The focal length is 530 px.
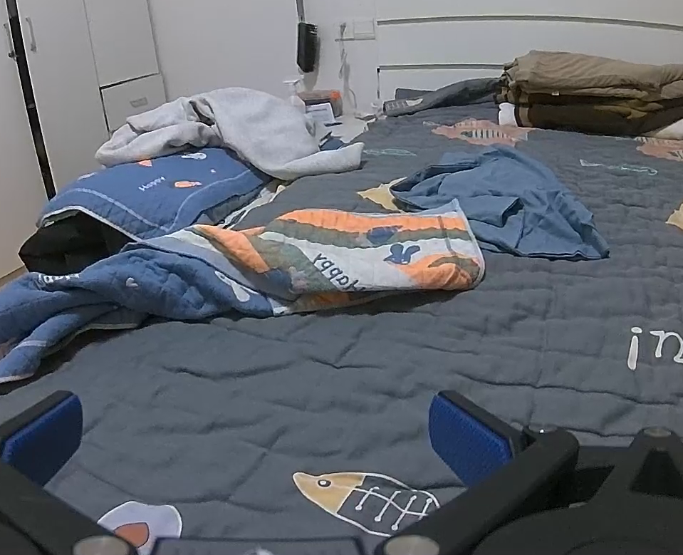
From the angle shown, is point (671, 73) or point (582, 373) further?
point (671, 73)

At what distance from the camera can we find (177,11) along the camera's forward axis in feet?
6.806

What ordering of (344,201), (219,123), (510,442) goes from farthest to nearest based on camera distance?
(219,123)
(344,201)
(510,442)

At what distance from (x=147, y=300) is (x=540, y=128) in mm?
1143

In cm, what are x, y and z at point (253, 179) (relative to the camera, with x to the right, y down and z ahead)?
(-17.7, -20.0, 107.0)

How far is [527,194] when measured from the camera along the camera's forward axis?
0.739 m

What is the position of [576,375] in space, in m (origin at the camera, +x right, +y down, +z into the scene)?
(0.213, 0.086, 0.441)

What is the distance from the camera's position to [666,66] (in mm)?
1184

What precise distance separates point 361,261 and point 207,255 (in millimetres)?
173

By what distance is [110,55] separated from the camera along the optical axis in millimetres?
1964

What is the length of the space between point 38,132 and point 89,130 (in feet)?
0.846

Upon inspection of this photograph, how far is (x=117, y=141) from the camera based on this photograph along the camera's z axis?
1.101 m

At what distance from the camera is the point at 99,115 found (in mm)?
1969

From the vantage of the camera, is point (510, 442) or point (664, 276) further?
point (664, 276)

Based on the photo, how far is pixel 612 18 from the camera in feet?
4.422

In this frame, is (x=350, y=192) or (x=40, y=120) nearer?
(x=350, y=192)

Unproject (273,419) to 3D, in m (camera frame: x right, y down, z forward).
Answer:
(-0.053, 0.115, 0.418)

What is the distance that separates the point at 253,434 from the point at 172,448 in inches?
2.57

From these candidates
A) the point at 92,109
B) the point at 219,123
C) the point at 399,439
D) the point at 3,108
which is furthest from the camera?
the point at 92,109

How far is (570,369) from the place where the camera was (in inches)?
17.64

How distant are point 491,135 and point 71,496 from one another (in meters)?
1.216

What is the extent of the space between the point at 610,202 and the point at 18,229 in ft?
6.205

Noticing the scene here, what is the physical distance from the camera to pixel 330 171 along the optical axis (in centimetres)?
108.3
